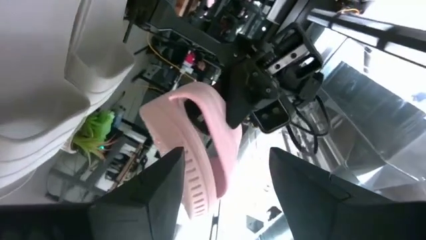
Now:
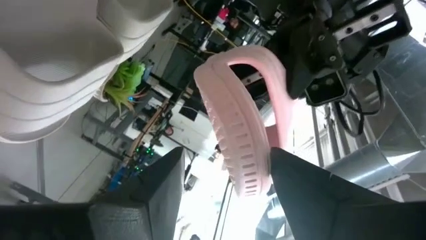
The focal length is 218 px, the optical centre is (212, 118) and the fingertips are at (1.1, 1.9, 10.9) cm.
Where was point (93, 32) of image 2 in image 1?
[61, 90]
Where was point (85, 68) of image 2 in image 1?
[53, 123]
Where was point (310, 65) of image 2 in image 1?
[248, 97]
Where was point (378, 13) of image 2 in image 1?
[295, 51]
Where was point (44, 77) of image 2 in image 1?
[13, 135]
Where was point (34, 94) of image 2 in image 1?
[2, 152]
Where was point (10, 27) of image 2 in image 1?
out of view
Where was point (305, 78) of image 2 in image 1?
[243, 108]
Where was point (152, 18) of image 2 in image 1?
[116, 74]
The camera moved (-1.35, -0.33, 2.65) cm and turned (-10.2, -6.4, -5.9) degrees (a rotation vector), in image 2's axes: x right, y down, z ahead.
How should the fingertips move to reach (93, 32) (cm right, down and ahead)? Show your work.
Same point in image 1: (61, 90)
Lens distortion: small
Without the rotation = (61, 90) rotated by (10.2, 6.4, 5.9) degrees = (94, 38)
Disparity in y = 38 - 32 = 6 px, too small to triangulate
Depth by eye: about 19.0 cm
Right of the camera: about -10.5 cm
Down from the camera: about -7.6 cm
From the fingertips = (right, down, depth) - fingertips = (-10.5, -7.6, 19.0) - (1.1, 1.9, 10.9) = (-11.6, -9.5, 8.1) cm
Between the fingers? no
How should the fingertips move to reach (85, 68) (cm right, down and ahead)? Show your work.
Same point in image 1: (53, 123)
Lens distortion: small
Without the rotation = (53, 123) rotated by (10.2, 6.4, 5.9) degrees = (87, 71)
Disparity in y = 71 - 68 = 3 px, too small to triangulate
Depth by eye: about 15.9 cm
Right of the camera = (x - centre x) * depth / focal length = (85 - 212) * 15.9 / 218 = -9.3 cm
Down from the camera = (y - centre y) * depth / focal length = (68 - 118) * 15.9 / 218 = -3.6 cm
From the fingertips = (right, down, depth) - fingertips = (-9.3, -3.6, 15.9) - (1.1, 1.9, 10.9) = (-10.4, -5.5, 5.0) cm
Between the fingers? no
